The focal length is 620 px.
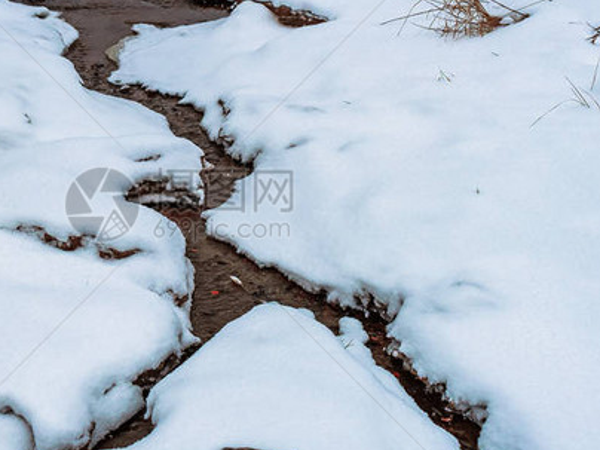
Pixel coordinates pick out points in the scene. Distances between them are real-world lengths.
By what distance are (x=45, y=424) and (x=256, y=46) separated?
285cm

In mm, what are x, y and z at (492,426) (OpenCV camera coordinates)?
(502, 546, 1845)

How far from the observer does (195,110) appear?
355 centimetres

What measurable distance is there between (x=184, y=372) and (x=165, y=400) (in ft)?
0.44

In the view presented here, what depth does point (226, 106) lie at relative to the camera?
3421 millimetres

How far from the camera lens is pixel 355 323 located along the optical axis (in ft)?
7.49

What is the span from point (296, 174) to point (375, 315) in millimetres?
808

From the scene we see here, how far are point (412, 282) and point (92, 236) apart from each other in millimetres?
1168

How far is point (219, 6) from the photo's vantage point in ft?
16.1

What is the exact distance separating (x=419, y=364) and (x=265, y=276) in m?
0.70

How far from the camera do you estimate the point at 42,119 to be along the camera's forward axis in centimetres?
283

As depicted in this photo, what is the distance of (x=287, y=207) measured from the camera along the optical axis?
8.99 ft

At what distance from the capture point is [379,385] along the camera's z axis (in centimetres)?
192

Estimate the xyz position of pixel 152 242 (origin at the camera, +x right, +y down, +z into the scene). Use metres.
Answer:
(-0.59, 0.07, 2.40)

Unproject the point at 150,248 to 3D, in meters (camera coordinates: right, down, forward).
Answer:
(-0.58, 0.09, 2.36)

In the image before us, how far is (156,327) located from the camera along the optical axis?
2022 millimetres

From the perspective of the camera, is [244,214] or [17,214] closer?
[17,214]

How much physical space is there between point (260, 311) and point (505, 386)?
77cm

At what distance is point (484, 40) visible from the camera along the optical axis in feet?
11.0
